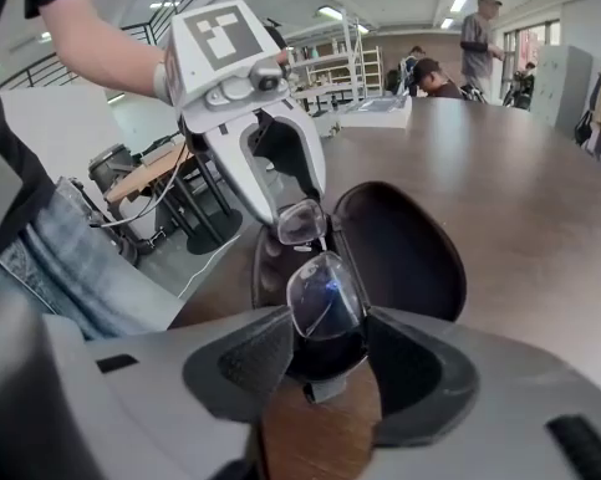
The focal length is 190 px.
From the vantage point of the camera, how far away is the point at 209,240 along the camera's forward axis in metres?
1.73

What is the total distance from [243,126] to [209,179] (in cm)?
184.7

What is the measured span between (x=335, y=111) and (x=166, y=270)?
11.309 ft

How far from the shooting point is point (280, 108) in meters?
0.16

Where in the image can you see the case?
(407, 256)

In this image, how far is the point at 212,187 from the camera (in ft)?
5.78

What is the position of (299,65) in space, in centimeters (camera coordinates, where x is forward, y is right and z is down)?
(215.0, -10.5, -257.9)

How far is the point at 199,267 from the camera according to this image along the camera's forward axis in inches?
61.28

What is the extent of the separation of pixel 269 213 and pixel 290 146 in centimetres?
9.3

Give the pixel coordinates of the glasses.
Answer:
(324,295)

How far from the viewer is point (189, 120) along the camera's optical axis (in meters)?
0.13

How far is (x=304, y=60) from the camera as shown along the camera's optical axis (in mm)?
2103

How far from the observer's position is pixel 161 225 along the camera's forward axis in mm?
1888

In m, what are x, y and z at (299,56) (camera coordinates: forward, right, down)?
(2.116, -0.116, -2.750)

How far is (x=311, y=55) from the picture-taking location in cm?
203.4

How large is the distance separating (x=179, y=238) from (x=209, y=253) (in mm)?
598
